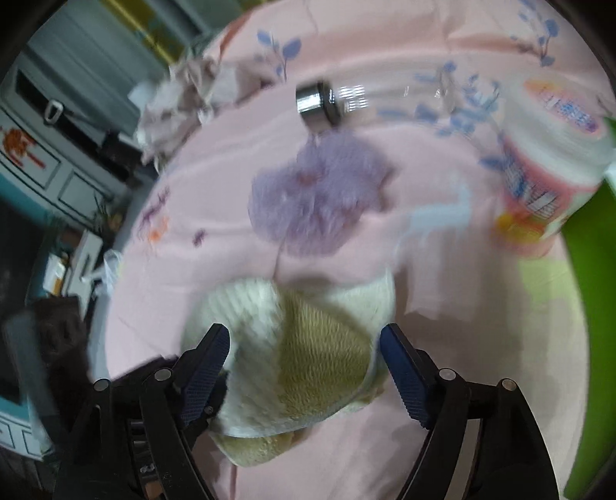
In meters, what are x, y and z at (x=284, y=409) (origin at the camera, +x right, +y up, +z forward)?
(-0.011, -0.073, 0.102)

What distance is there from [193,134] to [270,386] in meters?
0.554

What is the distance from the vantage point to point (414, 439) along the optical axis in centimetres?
9.9

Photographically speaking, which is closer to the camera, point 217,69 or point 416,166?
point 416,166

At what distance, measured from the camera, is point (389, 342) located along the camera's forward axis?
9.9 cm

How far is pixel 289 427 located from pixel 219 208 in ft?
0.803

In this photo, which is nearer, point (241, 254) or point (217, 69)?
point (241, 254)

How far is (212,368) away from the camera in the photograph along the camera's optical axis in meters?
0.087

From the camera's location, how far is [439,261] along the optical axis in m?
0.138

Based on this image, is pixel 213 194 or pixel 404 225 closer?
pixel 404 225

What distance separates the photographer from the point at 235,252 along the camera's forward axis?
0.732ft

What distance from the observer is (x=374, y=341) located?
4.85 inches

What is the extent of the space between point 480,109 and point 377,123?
127mm

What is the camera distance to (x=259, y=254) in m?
0.207

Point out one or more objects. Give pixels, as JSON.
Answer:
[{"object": "purple mesh scrunchie", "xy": [319, 199]}]

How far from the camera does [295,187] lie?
0.162m

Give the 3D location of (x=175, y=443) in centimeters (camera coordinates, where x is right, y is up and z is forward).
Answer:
(-3.3, -4.5, 3.9)

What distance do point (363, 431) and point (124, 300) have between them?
0.384 metres
